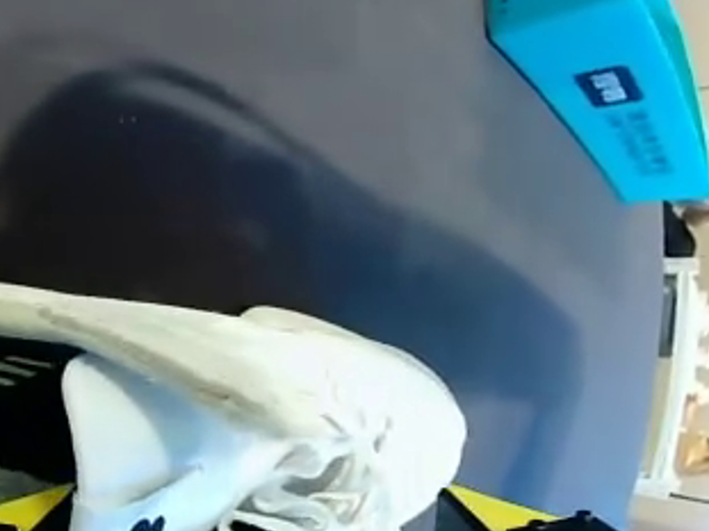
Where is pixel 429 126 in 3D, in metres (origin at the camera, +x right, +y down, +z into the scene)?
(0.050, -0.089, 0.298)

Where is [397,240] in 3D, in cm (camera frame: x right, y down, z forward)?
(2.5, -1.4, 27.0)

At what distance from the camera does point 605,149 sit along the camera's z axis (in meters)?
0.48

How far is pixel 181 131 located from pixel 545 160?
340mm

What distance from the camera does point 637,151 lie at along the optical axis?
1.521 feet

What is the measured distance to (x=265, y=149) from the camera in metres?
0.21

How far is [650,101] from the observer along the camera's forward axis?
14.79 inches

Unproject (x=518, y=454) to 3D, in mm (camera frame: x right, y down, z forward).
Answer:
(145, 153, 368)

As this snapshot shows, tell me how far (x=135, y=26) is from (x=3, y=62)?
6.0cm

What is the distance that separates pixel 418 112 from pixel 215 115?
14.0 cm

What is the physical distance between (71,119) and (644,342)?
0.79m

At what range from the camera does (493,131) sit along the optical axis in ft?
1.16

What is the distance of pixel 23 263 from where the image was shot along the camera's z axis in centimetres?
14.2

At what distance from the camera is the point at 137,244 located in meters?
0.17

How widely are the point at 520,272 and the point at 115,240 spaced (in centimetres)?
29.9

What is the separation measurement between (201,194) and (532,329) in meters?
0.29

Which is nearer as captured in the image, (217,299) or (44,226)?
(44,226)

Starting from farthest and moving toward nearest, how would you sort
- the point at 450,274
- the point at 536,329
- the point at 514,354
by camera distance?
1. the point at 536,329
2. the point at 514,354
3. the point at 450,274

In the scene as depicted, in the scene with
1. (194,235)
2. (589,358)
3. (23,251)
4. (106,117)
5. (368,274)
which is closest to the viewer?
(23,251)

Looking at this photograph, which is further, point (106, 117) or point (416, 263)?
point (416, 263)

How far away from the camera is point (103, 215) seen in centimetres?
16.4

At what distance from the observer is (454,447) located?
0.630 ft
